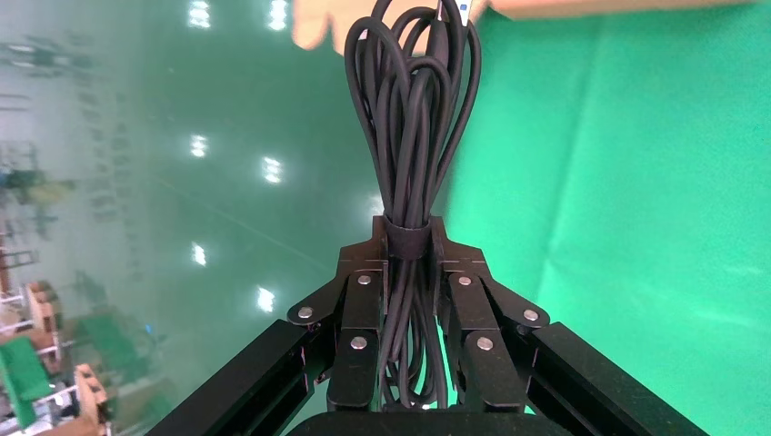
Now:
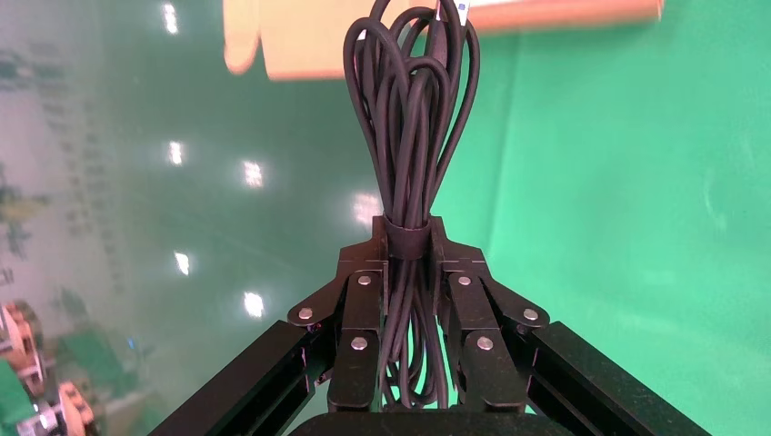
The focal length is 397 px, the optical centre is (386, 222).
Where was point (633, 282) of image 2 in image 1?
[710, 264]
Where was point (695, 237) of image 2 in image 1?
out of view
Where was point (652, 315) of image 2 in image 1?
[730, 299]
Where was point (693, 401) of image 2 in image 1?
out of view
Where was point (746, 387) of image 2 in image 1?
out of view
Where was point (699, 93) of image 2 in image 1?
out of view
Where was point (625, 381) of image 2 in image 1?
on the gripper
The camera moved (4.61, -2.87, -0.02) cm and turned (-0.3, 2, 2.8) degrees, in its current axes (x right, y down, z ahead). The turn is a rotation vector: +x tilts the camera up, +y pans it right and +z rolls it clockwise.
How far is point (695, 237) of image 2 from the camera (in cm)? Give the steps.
Match in image 1: out of view, so can't triangulate
Depth by eye ≈ 28.4 cm
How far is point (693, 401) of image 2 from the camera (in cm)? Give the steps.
Match in image 1: out of view, so can't triangulate
Depth by eye ≈ 30.9 cm
